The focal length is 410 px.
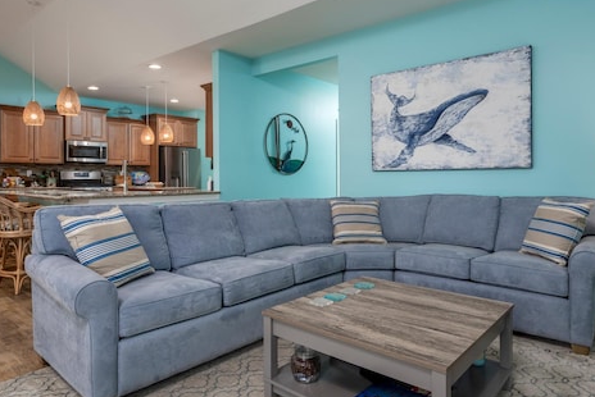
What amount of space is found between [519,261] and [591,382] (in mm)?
762

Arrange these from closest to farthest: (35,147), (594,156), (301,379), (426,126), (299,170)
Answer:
(301,379), (594,156), (426,126), (299,170), (35,147)

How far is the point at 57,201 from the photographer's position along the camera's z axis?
3.81 m

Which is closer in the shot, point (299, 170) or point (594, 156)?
point (594, 156)

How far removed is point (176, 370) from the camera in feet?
6.87

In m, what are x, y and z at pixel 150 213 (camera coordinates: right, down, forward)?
(-0.97, 0.09, 2.74)

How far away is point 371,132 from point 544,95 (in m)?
1.62

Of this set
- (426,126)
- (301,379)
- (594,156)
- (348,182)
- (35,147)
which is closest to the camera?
(301,379)

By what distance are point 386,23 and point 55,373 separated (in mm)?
3954

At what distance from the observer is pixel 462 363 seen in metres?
1.49

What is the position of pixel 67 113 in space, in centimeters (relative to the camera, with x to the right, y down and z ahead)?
(-249, -93, 443)

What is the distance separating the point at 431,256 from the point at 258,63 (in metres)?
3.27

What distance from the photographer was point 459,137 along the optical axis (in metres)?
3.68

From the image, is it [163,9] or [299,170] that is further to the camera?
[299,170]

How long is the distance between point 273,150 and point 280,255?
2507 millimetres

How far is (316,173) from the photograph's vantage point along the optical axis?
603 centimetres

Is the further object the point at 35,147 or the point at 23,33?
the point at 35,147

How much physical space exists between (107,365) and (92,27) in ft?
15.1

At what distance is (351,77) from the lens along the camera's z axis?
4.44 m

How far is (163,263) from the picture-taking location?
2.67 metres

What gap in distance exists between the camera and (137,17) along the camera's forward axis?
14.8 ft

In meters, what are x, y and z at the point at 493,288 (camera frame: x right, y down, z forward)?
(1.31, 0.60, 2.74)

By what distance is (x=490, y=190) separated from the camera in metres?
3.60
